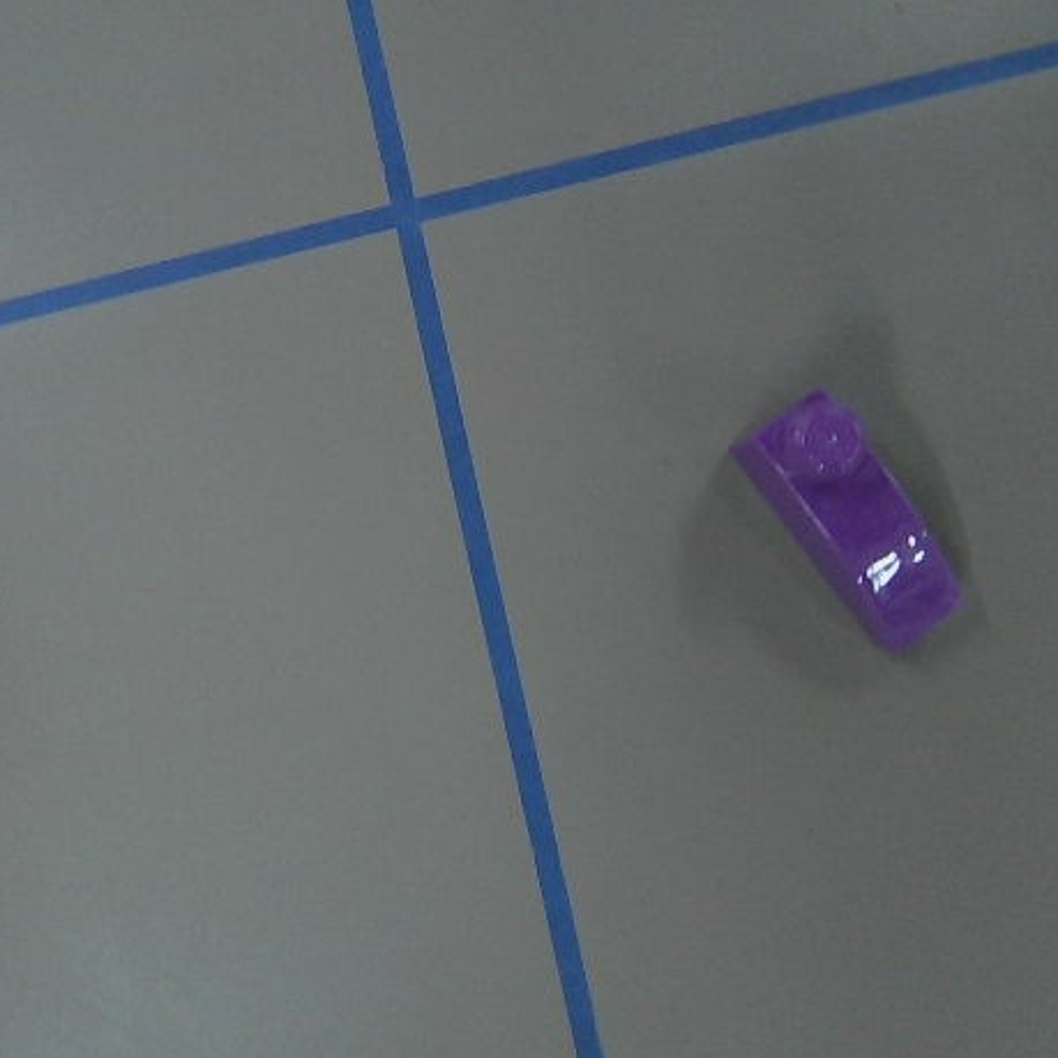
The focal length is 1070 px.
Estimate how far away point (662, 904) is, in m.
0.413
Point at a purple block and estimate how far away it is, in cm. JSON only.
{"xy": [814, 466], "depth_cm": 36.3}
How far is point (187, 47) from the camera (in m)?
0.445
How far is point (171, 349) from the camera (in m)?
0.440
